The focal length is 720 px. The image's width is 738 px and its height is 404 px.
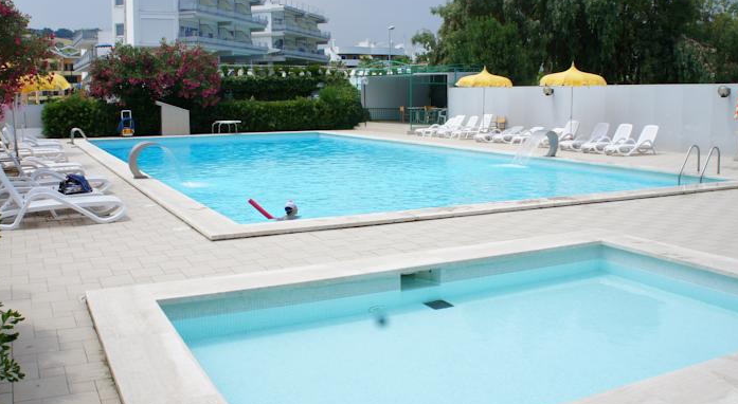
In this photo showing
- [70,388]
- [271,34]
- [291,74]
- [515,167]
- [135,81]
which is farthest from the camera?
[271,34]

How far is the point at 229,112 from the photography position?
2607cm

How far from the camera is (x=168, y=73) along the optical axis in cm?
2384

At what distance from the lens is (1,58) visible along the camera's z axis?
10544mm

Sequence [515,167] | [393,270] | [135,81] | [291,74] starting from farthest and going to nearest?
[291,74] > [135,81] > [515,167] > [393,270]

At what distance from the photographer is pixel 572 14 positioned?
3153cm

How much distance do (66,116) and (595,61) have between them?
23.0 metres

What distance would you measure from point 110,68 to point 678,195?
18.9m

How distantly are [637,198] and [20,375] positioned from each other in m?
8.85

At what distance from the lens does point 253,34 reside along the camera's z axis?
254ft

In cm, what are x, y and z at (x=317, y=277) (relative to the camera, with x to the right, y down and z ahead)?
(-39, 57, 545)

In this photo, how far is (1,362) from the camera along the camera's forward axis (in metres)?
2.93

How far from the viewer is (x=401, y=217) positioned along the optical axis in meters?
8.14

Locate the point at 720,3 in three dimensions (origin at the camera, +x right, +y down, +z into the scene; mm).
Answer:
(24117, -13641, 50389)

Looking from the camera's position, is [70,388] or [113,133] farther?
[113,133]

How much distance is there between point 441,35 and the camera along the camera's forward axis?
120ft

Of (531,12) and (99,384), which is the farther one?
(531,12)

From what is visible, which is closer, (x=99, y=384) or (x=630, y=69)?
(x=99, y=384)

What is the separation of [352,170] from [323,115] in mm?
11905

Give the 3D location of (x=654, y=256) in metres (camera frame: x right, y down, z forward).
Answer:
(2.52, 0.48, 6.47)

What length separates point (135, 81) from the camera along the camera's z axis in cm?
2343

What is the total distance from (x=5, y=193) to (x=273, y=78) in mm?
20865

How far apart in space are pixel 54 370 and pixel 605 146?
15.2m
